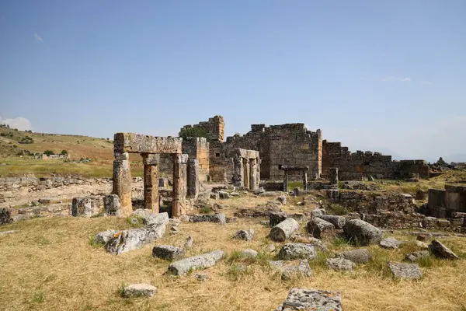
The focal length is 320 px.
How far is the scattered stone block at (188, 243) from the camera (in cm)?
795.7
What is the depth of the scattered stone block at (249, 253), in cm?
676.6
